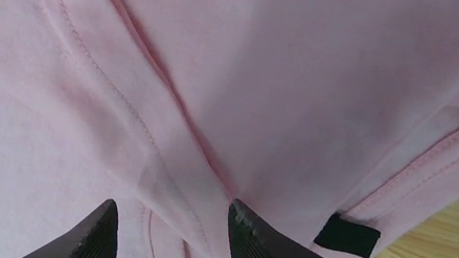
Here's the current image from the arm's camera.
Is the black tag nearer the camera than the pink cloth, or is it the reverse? The pink cloth.
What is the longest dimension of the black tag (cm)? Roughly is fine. ~2 centimeters.
